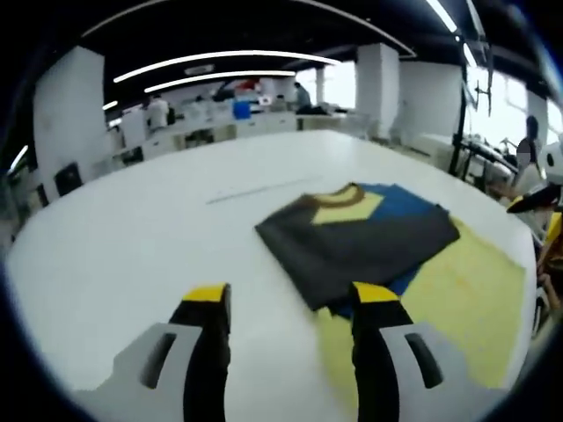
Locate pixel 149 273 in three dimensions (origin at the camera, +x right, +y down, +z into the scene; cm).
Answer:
(-18.1, 8.8, 18.1)

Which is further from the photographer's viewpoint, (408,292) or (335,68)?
(335,68)

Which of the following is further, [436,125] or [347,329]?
[436,125]

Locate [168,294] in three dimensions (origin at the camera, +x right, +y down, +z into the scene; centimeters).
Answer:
(-13.6, 9.9, 16.1)

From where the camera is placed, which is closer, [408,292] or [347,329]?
[347,329]

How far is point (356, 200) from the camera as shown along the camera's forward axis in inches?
12.62

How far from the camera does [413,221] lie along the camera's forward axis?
0.842 feet

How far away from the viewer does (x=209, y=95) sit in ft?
16.232

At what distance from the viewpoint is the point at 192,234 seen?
0.254 m

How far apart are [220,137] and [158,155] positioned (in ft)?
8.277

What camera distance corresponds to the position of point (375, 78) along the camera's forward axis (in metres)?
3.193

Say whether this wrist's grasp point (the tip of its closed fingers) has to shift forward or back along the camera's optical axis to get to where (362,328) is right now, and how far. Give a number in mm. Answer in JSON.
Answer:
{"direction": "back", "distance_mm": 58}

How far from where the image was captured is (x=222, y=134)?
3856 millimetres

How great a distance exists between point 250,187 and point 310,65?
6634 mm

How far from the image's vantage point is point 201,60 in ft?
12.186

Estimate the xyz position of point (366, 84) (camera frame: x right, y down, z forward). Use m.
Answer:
(1.842, -2.888, 3.479)

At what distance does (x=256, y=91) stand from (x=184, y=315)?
6604 mm

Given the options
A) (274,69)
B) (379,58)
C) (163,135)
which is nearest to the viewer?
(163,135)

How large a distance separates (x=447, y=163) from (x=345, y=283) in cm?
200.5

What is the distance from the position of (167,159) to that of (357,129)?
93.64 inches

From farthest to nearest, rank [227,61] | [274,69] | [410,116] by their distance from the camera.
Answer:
1. [274,69]
2. [227,61]
3. [410,116]

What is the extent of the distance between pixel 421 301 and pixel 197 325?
0.205m

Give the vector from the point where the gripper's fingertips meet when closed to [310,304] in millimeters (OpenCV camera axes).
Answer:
(23, 39, 29)

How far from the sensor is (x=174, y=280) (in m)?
0.178

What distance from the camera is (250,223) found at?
27.7 centimetres

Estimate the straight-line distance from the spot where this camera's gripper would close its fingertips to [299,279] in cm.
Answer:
6.4

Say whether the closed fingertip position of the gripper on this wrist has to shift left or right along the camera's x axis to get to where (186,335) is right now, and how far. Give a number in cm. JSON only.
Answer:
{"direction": "left", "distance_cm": 3.8}
